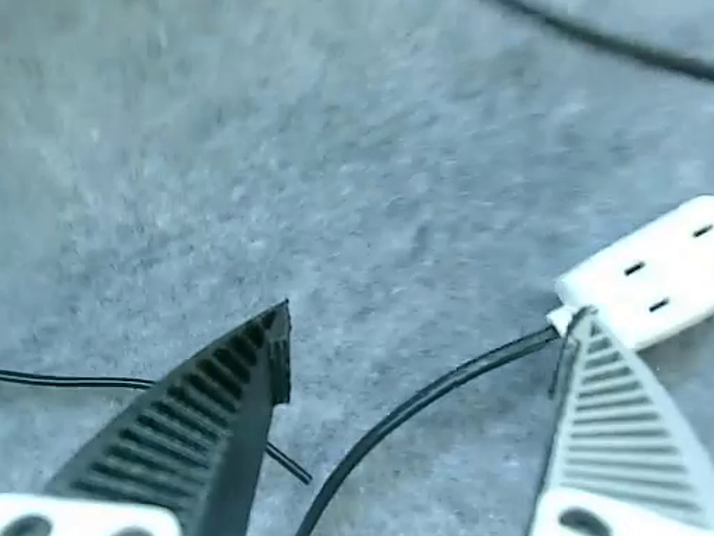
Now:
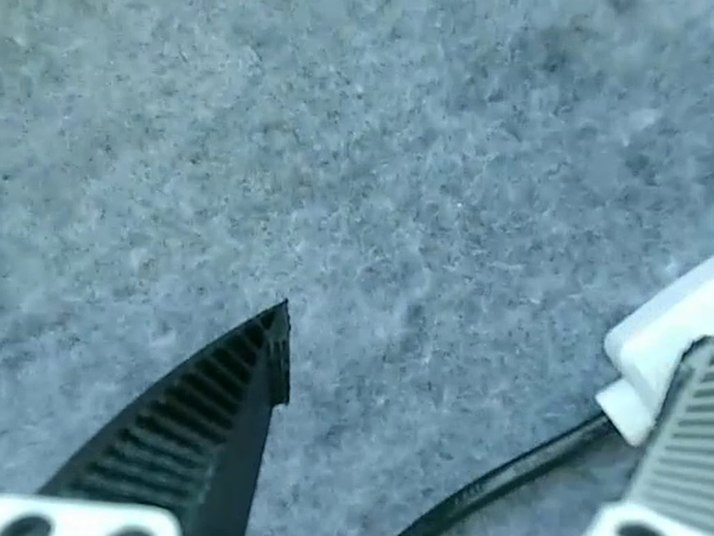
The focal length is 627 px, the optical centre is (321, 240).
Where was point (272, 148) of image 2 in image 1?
[328, 121]
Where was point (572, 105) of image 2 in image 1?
[528, 98]
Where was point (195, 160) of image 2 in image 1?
[276, 129]
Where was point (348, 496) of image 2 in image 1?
[370, 357]
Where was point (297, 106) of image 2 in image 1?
[346, 94]
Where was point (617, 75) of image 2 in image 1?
[558, 79]
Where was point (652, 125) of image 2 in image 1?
[579, 112]
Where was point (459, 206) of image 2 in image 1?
[453, 163]
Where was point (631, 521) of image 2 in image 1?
on the gripper
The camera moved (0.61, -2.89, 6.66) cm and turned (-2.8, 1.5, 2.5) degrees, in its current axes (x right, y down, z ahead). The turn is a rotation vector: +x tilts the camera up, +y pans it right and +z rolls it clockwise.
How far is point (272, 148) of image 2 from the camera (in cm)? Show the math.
Same point in image 1: (328, 121)
Lens distortion: small
Corrected for the turn = (328, 121) rotated by (2.8, -1.5, -2.5) degrees = (306, 89)
Parallax in y = 89 - 148 = -59 px
Pixels from centre = 89 - 240 = -151 px
Depth = (focal length * move down - pixels from centre * move ahead) / parallax = (627 * (-2.89) - (-151) * 6.66) / (-59) = (-1812.03 - (-1005.66)) / (-59) = -806.37 / (-59) = 13.7 cm
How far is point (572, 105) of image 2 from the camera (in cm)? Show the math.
Same point in image 1: (528, 98)
Lens distortion: small
Corrected for the turn = (528, 98) rotated by (2.8, -1.5, -2.5) degrees = (505, 58)
Parallax in x = 505 - 572 = -67 px
Pixels from centre = 505 - 321 = 184 px
Depth = (focal length * move right - pixels from centre * move ahead) / parallax = (627 * 0.61 - 184 * 6.66) / (-67) = (382.47 - 1225.44) / (-67) = -842.97 / (-67) = 12.6 cm
